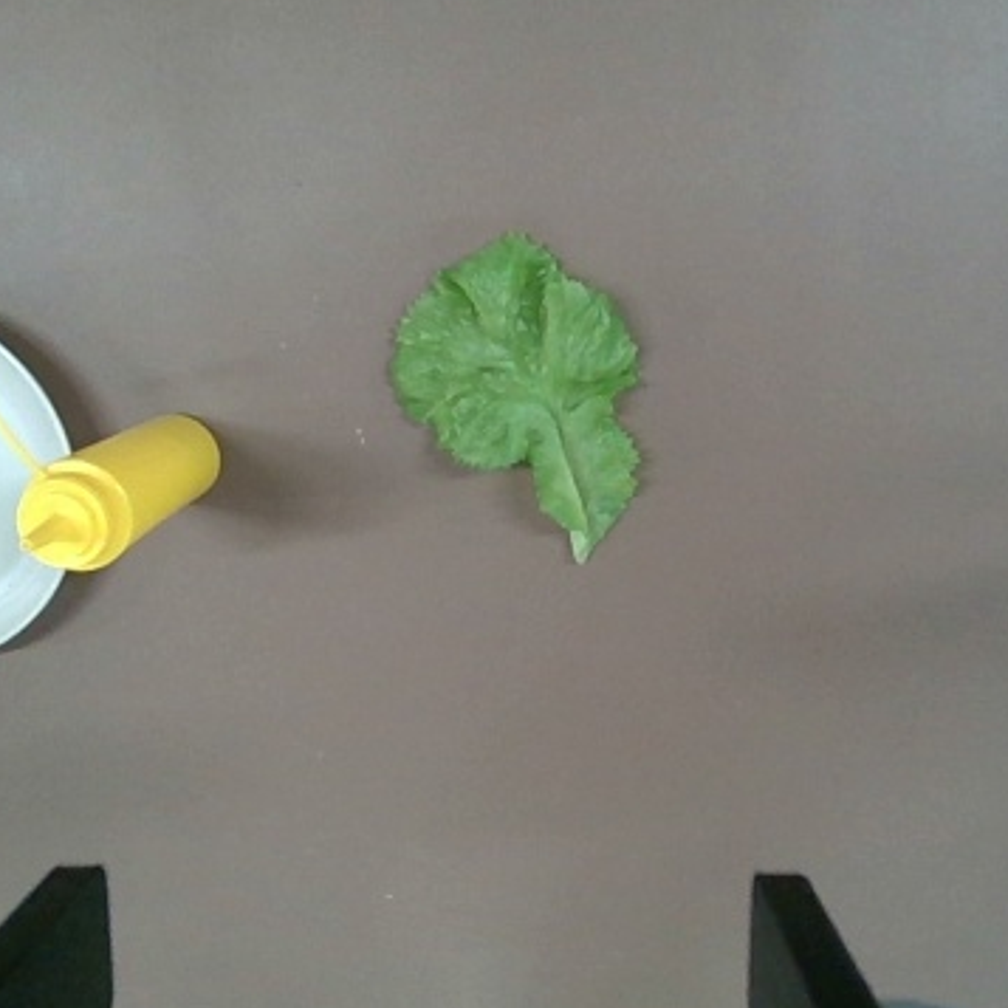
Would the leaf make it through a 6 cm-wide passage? No.
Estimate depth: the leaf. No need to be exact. 56 cm.
